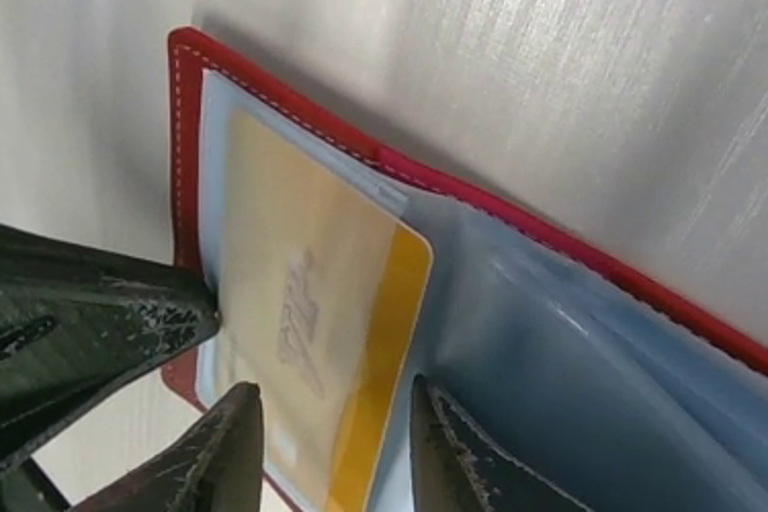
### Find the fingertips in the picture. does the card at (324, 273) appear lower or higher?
In the picture, the card at (324, 273) appears higher than the fingertips.

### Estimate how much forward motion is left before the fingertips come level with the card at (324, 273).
I'd say 22 mm.

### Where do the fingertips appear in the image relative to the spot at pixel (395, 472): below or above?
In the image, the fingertips are above the spot at pixel (395, 472).

